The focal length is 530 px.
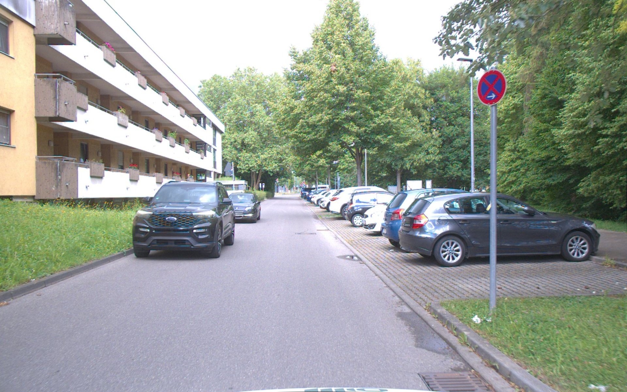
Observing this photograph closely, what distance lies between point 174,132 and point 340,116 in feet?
79.9

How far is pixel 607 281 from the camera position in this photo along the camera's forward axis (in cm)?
850

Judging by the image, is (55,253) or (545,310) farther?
(55,253)

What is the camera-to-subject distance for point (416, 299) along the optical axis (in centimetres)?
754

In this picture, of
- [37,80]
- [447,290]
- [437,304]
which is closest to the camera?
[437,304]

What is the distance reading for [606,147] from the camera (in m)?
15.6

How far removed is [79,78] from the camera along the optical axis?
25331mm

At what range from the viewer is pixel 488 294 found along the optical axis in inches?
308

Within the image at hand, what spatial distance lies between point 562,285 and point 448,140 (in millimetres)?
53908

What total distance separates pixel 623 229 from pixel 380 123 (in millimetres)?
15321

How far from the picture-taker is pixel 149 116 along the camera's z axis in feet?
121

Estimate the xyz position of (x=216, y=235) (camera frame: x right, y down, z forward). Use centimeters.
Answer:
(-235, 93, 1213)

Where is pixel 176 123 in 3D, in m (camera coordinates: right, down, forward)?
(-11.20, -5.23, 41.60)

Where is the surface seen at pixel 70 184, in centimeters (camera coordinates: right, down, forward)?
(-892, -29, 1895)

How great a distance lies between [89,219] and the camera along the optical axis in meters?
16.2

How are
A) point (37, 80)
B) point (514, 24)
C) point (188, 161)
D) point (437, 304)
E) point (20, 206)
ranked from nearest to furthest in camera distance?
point (514, 24), point (437, 304), point (20, 206), point (37, 80), point (188, 161)

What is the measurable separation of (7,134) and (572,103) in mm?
17608

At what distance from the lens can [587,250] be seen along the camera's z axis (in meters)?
10.7

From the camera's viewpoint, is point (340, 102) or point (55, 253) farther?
point (340, 102)

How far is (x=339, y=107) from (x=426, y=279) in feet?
67.7

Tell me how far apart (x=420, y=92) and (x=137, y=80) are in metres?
34.9

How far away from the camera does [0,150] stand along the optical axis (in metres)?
16.0

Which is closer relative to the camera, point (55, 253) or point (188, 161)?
point (55, 253)
